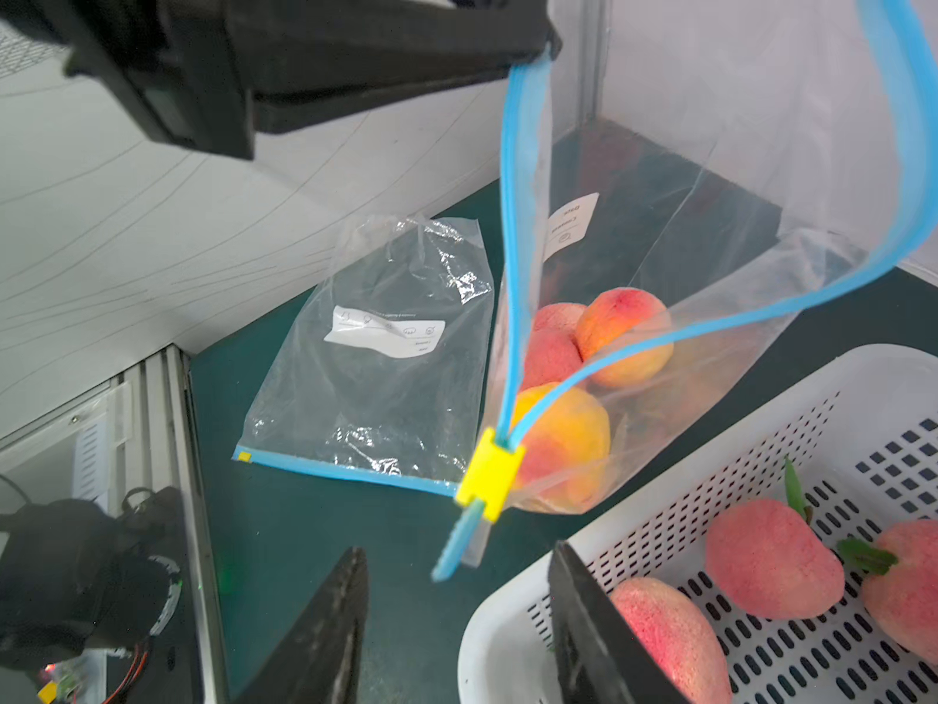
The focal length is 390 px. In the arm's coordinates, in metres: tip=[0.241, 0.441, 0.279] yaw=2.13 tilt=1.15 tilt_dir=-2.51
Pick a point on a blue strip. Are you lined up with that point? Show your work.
Blue strip: at (279, 460)
Spot straight below the gripper: (505, 639)
Gap right in the image ≈ -0.235 m
Gap up in the image ≈ 0.156 m
Image right, in the arm's axes = (cos(yaw), sin(yaw)) = (cos(2.13), sin(2.13)) = (-0.531, 0.848)
Image up, in the arm's axes = (-sin(yaw), cos(yaw)) = (-0.848, -0.531)
Move = gap right · image right + gap up · image up = -0.235 · (-0.531, 0.848) + 0.156 · (-0.848, -0.531) = (-0.008, -0.282) m
New position = tip + move = (0.241, 0.441) + (-0.008, -0.282) = (0.233, 0.159) m
Length of the move = √((-0.008)² + (-0.282)²) = 0.282 m
Lined up (within 0.02 m)? 0.282 ≥ 0.02, so no
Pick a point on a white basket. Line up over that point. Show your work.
White basket: at (884, 429)
Spot straight below the gripper: (505, 639)
Gap right in the image ≈ 0.268 m
Gap up in the image ≈ 0.110 m
Image right, in the arm's axes = (cos(yaw), sin(yaw)) = (cos(2.13), sin(2.13)) = (-0.531, 0.848)
Image up, in the arm's axes = (-sin(yaw), cos(yaw)) = (-0.848, -0.531)
Move = gap right · image right + gap up · image up = 0.268 · (-0.531, 0.848) + 0.110 · (-0.848, -0.531) = (-0.236, 0.169) m
New position = tip + move = (0.241, 0.441) + (-0.236, 0.169) = (0.005, 0.610) m
Length of the move = √((-0.236)² + 0.169²) = 0.290 m
Already lined up (within 0.02 m)? 0.290 ≥ 0.02, so no
